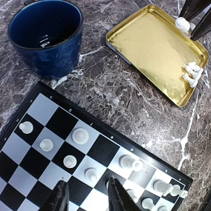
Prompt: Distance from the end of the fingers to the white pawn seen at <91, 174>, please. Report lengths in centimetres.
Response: 8.5 centimetres

